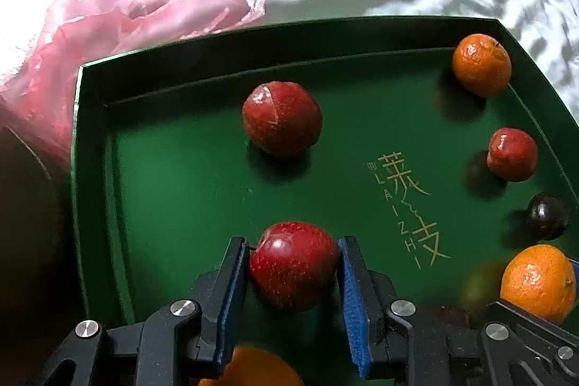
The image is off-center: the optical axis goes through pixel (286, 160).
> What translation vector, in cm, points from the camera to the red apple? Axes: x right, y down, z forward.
(0.1, 3.3, 10.2)
